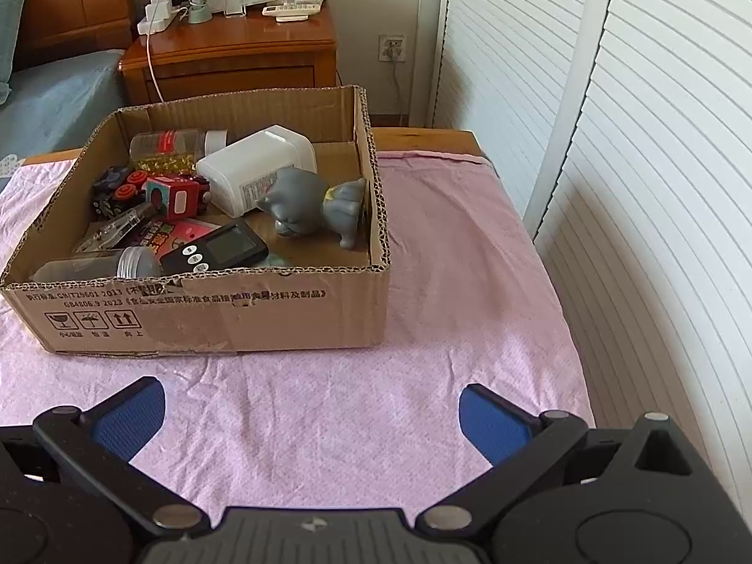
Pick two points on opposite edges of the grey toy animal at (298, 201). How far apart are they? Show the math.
True size ≈ 6.8 cm
Opposite edges: (265, 195), (360, 214)
Apparent size = √((360 − 265)² + (214 − 195)²) = 97 px
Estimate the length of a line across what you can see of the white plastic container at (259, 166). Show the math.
True size ≈ 9.1 cm
Opposite edges: (210, 193), (309, 141)
Apparent size = √((309 − 210)² + (193 − 141)²) = 112 px
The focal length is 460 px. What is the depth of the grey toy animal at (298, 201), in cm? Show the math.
Depth = focal length × true size / apparent size = 460 × 6.8 / 97 = 32.2 cm
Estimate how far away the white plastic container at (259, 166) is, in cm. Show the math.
Depth = focal length × true size / apparent size = 460 × 9.1 / 112 = 37.4 cm
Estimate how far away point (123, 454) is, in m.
0.102
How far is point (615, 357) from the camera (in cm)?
48.2
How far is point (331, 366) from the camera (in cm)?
29.6
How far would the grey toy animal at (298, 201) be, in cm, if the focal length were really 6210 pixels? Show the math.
Depth = focal length × true size / apparent size = 6210 × 6.8 / 97 = 435.3 cm
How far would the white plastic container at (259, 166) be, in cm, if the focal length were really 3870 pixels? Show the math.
Depth = focal length × true size / apparent size = 3870 × 9.1 / 112 = 314.4 cm
